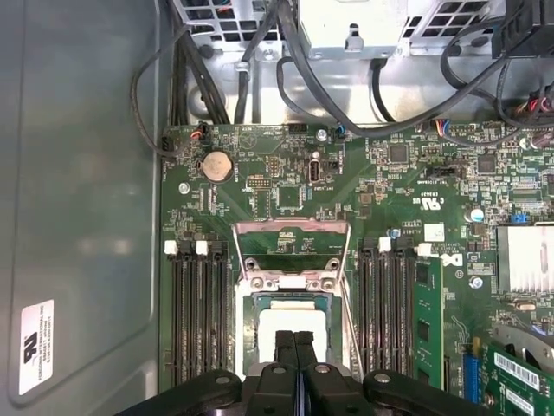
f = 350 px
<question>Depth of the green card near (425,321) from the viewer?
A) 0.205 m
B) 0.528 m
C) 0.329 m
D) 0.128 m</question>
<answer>A) 0.205 m</answer>
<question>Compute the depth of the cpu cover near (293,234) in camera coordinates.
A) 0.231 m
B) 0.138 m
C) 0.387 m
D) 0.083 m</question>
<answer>A) 0.231 m</answer>
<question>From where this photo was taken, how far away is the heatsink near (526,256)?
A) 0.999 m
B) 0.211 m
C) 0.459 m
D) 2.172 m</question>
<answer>B) 0.211 m</answer>
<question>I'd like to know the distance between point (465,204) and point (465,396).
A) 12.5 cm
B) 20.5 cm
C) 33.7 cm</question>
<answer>A) 12.5 cm</answer>
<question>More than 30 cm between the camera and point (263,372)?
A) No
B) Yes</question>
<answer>A) No</answer>
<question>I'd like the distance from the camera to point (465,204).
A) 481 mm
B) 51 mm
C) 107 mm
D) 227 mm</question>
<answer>D) 227 mm</answer>
